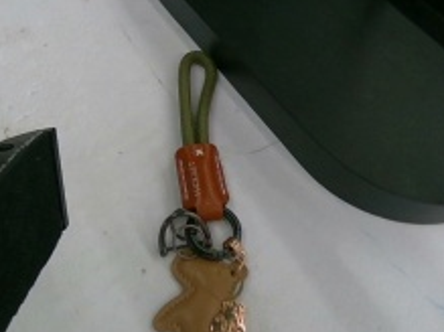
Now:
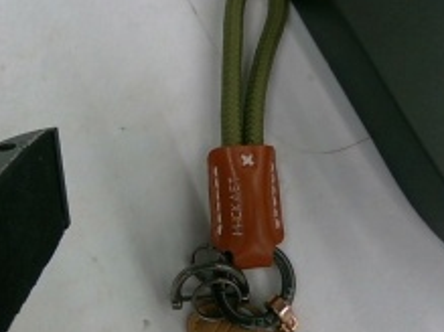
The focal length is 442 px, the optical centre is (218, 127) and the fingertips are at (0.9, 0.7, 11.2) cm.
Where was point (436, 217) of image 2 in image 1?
[330, 181]
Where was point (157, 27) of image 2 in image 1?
[137, 92]
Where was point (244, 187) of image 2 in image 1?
[199, 168]
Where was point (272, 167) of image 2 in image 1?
[216, 158]
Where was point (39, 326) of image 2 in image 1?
[69, 282]
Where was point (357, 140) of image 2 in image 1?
[271, 143]
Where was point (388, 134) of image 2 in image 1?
[290, 135]
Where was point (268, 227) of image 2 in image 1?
[218, 193]
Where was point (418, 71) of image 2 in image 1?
[304, 99]
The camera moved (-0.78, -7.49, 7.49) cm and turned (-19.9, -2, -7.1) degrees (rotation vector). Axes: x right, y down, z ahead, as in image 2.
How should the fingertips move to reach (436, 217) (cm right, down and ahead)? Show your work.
In image 1: (330, 181)
Lens distortion: small
With the camera's turn undone = (330, 181) rotated by (19.9, 2, 7.1) degrees = (350, 41)
Parallax in y = 41 - 217 = -176 px
Pixels from centre = 41 - 127 = -86 px
Depth = (focal length · move down - pixels from centre · move ahead) / parallax = (442 · (-7.49) - (-86) · 7.49) / (-176) = (-3310.58 - (-644.14)) / (-176) = -2666.44 / (-176) = 15.2 cm
Right of the camera = (x - centre x) · depth / focal length = (436 - 218) · 15.2 / 442 = 7.5 cm
Down from the camera = (y - centre y) · depth / focal length = (217 - 127) · 15.2 / 442 = 3.1 cm
From the fingertips = (right, down, depth) - fingertips = (7.5, 3.1, 15.2) - (0.9, 0.7, 11.2) = (6.6, 2.4, 4.0) cm
Between the fingers? no
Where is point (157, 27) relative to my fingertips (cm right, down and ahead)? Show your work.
In image 1: (137, 92)
Lens distortion: small
With the camera's turn undone = (137, 92) rotated by (19.9, 2, 7.1) degrees = (161, -83)
Parallax in y = -83 - 27 = -110 px
Pixels from centre = -83 - 127 = -210 px
Depth = (focal length · move down - pixels from centre · move ahead) / parallax = (442 · (-7.49) - (-210) · 7.49) / (-110) = (-3310.58 - (-1572.9)) / (-110) = -1737.68 / (-110) = 15.8 cm
Right of the camera = (x - centre x) · depth / focal length = (157 - 218) · 15.8 / 442 = -2.2 cm
Down from the camera = (y - centre y) · depth / focal length = (27 - 127) · 15.8 / 442 = -3.6 cm
From the fingertips = (right, down, depth) - fingertips = (-2.2, -3.6, 15.8) - (0.9, 0.7, 11.2) = (-3.1, -4.3, 4.6) cm
Between the fingers? no
